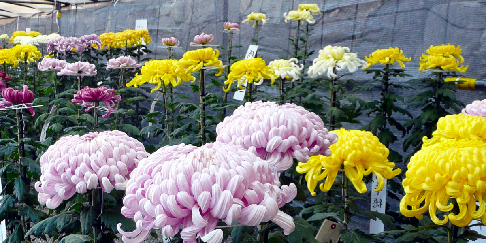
- What is the depth value of the green flower stem at pixel x=202, y=105 (feet)? Reply in plain English.
- The estimated depth of the green flower stem at pixel x=202, y=105 from the camera is 6.6 ft.
- Looking at this photo, what's the depth of the surface at x=307, y=148 (feet)? Reply in plain English.
- The camera depth at the surface at x=307, y=148 is 4.3 ft.
- Looking at this photo, would you say the surface at x=338, y=163 is nearer to the camera than the surface at x=186, y=165?
- No
- In this image, is the surface at x=430, y=96 over 4 ft away from the camera?
- Yes
